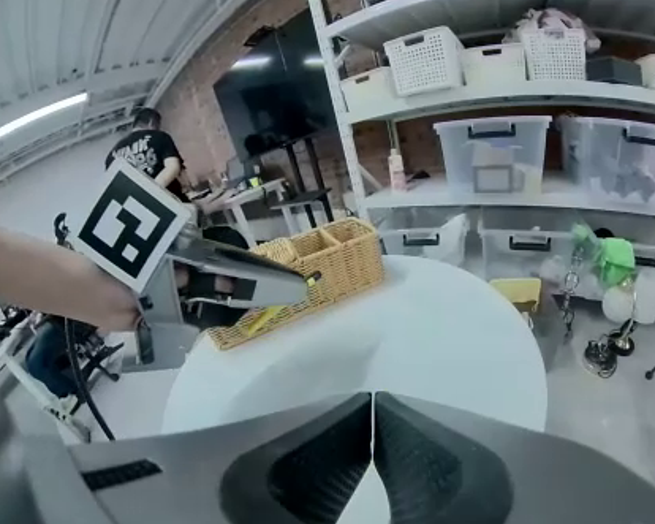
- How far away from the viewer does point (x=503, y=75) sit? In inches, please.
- It's roughly 23.6 inches from the lens.
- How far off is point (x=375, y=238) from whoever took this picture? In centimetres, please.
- The depth is 36.2 centimetres.
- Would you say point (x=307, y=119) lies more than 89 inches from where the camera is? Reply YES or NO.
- NO.
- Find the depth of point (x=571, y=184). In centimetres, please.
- 69.4 centimetres, roughly.
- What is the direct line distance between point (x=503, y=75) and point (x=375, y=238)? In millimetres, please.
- 876 millimetres or so.
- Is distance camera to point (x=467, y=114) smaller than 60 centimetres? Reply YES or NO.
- NO.
